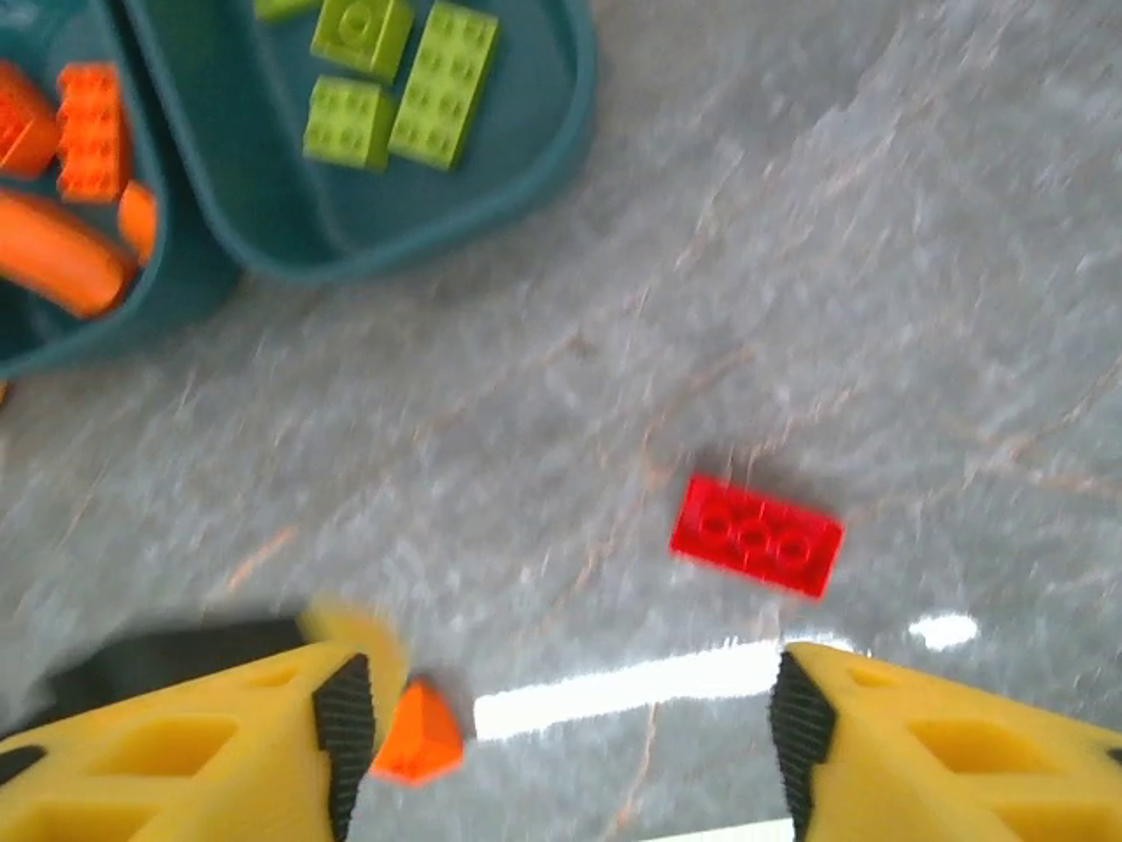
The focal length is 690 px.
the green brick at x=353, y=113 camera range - 0.298 meters
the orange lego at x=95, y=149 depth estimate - 0.339 meters
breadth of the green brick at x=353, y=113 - 0.036 meters
